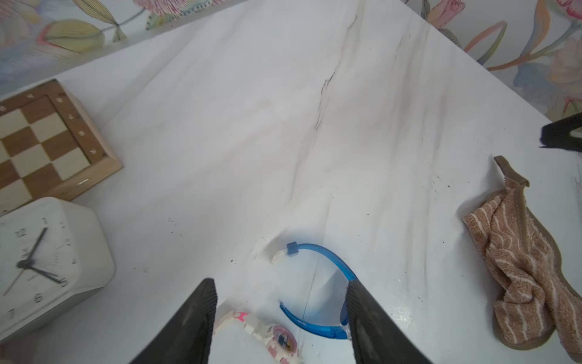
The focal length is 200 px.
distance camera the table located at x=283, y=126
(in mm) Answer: 282 millimeters, roughly.
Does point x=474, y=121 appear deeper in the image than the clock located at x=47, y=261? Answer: yes
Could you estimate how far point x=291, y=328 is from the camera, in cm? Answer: Roughly 20.2 centimeters.
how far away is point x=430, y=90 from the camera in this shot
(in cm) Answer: Looks like 34.3 centimeters.
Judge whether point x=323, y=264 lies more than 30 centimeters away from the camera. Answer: no
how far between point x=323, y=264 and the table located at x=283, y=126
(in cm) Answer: 17.2 centimeters or so.
